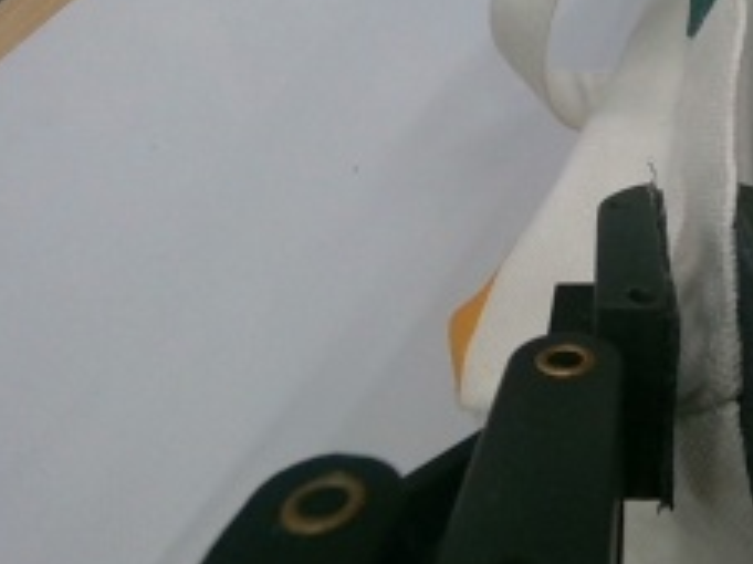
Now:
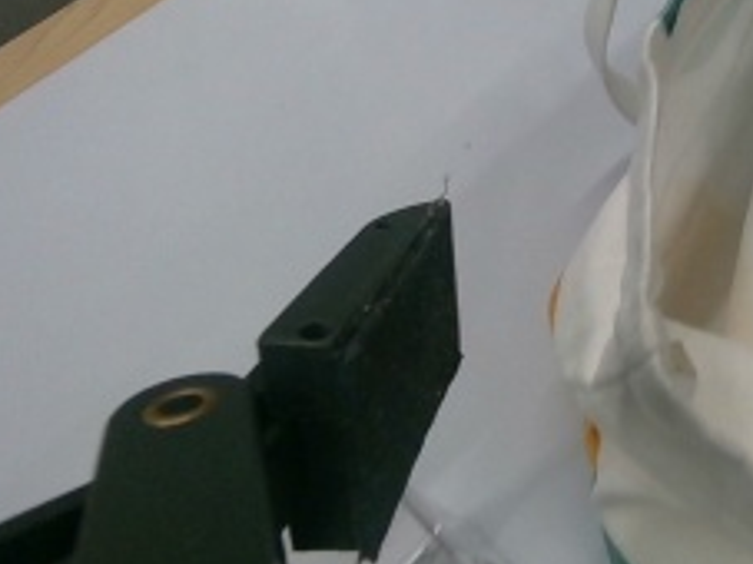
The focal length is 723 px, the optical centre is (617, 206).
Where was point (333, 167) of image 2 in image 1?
[209, 210]
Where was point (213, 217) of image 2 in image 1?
[80, 282]
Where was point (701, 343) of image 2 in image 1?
hidden
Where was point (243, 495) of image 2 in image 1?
on the gripper
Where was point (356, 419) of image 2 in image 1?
on the gripper
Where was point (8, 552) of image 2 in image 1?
on the gripper
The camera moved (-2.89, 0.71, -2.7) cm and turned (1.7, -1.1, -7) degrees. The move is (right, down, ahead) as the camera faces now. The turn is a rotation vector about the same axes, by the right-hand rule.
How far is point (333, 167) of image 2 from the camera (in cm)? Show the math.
Same point in image 1: (209, 210)
Lens distortion: small
With the camera's turn undone = (209, 210) rotated by (-1.7, 1.1, 7) degrees = (228, 183)
Shift in x = 228 − 333 = -105 px
Pixels from centre = 228 − 617 = -389 px
Depth = (focal length × move right − pixels from centre × move ahead) / shift = (723 × (-2.89) − (-389) × (-2.7)) / (-105) = (-2089.47 − 1050.3) / (-105) = -3139.77 / (-105) = 29.9 cm
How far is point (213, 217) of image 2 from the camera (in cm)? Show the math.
Same point in image 1: (80, 282)
Lens distortion: small
With the camera's turn undone = (80, 282) rotated by (-1.7, 1.1, 7) degrees = (94, 238)
Shift in x = 94 − 213 = -119 px
Pixels from centre = 94 − 617 = -523 px
Depth = (focal length × move right − pixels from centre × move ahead) / shift = (723 × (-2.89) − (-523) × (-2.7)) / (-119) = (-2089.47 − 1412.1) / (-119) = -3501.57 / (-119) = 29.4 cm
